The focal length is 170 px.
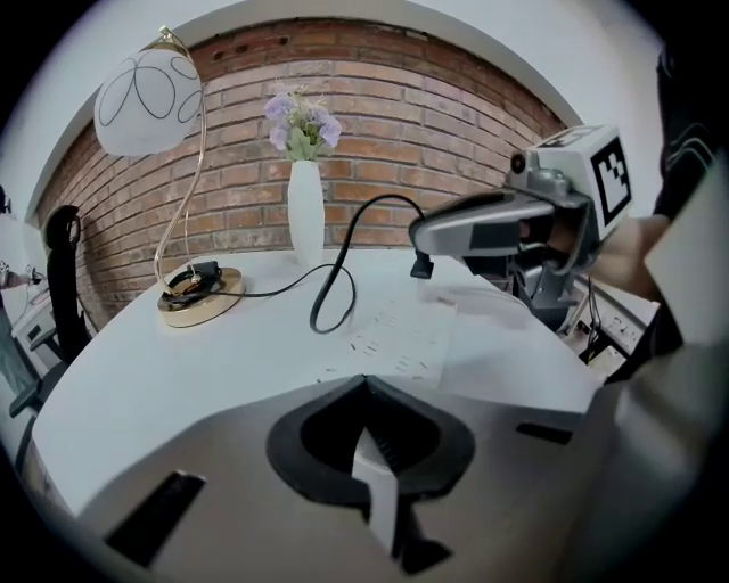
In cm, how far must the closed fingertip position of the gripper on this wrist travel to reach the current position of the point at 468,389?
10.4

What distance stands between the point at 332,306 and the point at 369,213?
13.04 inches

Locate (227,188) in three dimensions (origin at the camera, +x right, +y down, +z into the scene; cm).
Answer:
(-37.8, -28.4, 35.5)

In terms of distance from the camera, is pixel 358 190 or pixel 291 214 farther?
pixel 358 190

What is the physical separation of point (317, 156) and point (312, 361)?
18.45 inches

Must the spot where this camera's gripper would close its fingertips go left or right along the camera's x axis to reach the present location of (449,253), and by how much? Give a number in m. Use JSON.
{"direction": "right", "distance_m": 0.057}

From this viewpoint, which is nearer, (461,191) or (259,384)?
(259,384)

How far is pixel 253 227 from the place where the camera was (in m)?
0.42

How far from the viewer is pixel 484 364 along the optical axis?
0.523 feet

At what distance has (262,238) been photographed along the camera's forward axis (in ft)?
1.46

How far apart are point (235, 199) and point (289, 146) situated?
0.860 feet

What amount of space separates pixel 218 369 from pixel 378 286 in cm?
26.2

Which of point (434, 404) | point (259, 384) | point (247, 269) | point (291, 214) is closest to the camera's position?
point (434, 404)

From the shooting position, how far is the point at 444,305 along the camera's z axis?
260 millimetres

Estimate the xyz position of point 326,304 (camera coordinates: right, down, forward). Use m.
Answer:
(-0.057, 0.020, 0.252)

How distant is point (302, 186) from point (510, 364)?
1.398 ft

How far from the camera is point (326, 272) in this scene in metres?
0.34

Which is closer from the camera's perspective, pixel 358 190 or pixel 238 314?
pixel 238 314

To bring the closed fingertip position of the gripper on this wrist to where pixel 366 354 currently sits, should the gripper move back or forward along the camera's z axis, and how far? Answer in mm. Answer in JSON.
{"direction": "forward", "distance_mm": 65}

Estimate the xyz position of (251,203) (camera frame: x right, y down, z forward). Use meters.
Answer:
(-0.311, -0.242, 0.391)

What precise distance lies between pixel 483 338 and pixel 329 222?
44.6 cm

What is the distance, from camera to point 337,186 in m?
0.41

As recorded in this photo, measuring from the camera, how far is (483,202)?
0.443 feet

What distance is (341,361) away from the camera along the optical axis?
16.5cm

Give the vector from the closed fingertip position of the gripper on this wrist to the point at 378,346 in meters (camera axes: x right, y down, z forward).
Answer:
(0.008, 0.008, 0.075)

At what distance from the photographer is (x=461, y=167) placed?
42.0 centimetres

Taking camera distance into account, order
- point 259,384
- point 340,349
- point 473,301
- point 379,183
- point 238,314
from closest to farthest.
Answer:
point 259,384 < point 340,349 < point 238,314 < point 473,301 < point 379,183
